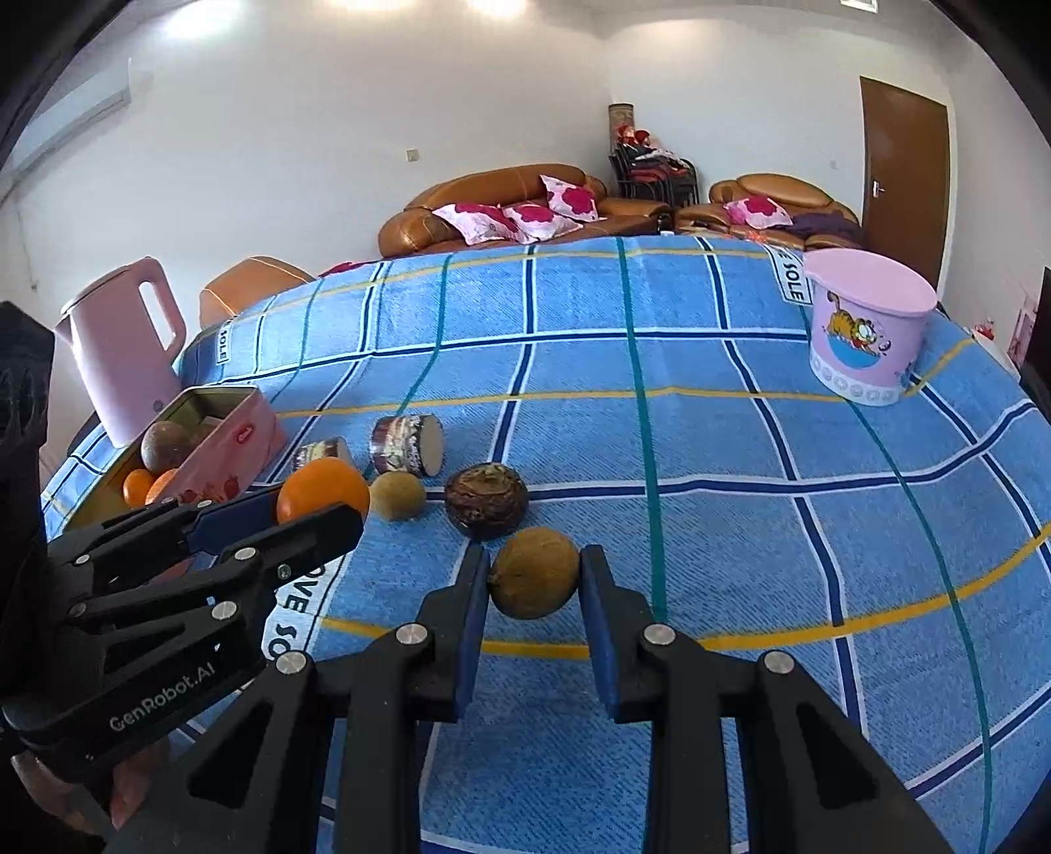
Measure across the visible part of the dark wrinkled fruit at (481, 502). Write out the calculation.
Real span ≈ 3.6 cm
Opposite edges: (448, 515), (525, 486)
Apparent span = √((525 − 448)² + (515 − 486)²) = 82 px
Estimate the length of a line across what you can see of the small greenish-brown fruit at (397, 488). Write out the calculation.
Real span ≈ 2.5 cm
Opposite edges: (396, 470), (399, 522)
Apparent span = √((399 − 396)² + (522 − 470)²) = 52 px
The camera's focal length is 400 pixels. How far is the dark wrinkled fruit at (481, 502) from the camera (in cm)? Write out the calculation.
Depth = focal length × real span / apparent span = 400 × 3.6 / 82 = 17.6 cm
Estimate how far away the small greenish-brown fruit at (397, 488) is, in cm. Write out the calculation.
Depth = focal length × real span / apparent span = 400 × 2.5 / 52 = 19.2 cm
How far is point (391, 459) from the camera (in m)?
0.195
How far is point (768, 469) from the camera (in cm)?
18.0
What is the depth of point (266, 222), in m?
1.624
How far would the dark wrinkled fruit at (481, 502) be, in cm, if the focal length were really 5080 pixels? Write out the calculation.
Depth = focal length × real span / apparent span = 5080 × 3.6 / 82 = 223.0 cm
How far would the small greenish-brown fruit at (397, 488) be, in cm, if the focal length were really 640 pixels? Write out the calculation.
Depth = focal length × real span / apparent span = 640 × 2.5 / 52 = 30.8 cm
